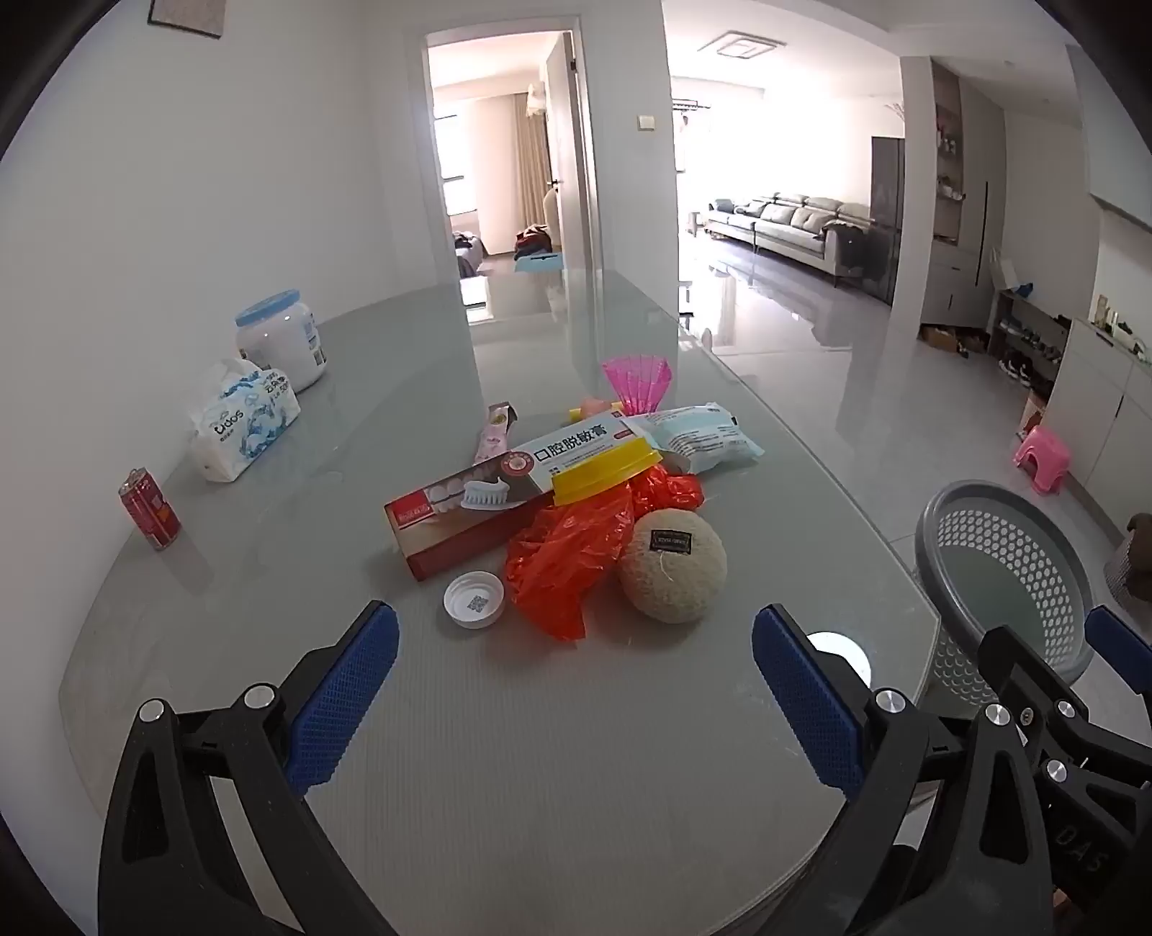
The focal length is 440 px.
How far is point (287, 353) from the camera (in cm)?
56.5
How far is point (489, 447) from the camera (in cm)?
38.4
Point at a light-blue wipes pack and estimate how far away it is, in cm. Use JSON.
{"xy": [708, 431], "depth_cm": 35.5}
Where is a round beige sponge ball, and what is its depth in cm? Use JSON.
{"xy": [672, 565], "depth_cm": 24.8}
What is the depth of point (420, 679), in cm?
24.2
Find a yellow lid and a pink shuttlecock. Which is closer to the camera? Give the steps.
Yellow lid: pixel (604, 471), depth: about 26.5 cm
Pink shuttlecock: pixel (636, 382), depth: about 39.1 cm
Depths: 26.5 < 39.1
Closer to the camera: yellow lid
